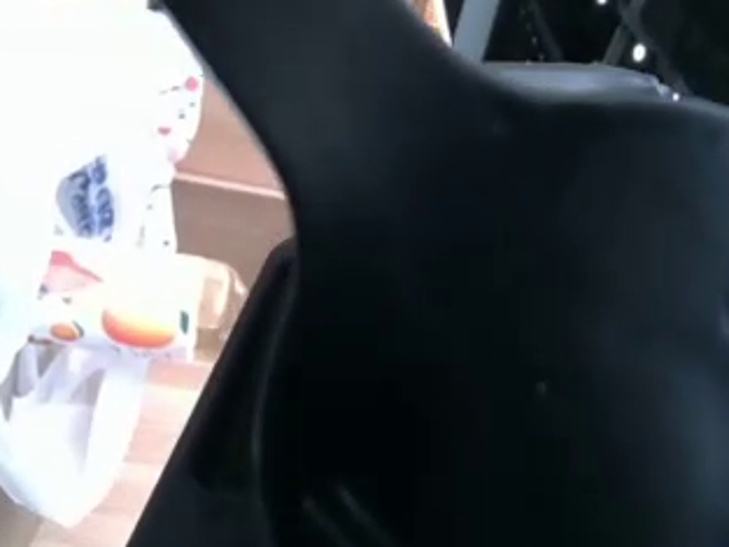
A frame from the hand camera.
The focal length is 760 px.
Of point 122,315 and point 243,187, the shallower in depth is point 122,315.
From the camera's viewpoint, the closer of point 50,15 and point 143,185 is point 50,15.
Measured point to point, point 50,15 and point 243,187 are 524 millimetres apart.
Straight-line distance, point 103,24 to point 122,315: 157 millimetres.
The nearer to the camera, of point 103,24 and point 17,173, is point 17,173.
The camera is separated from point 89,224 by 570 millimetres.
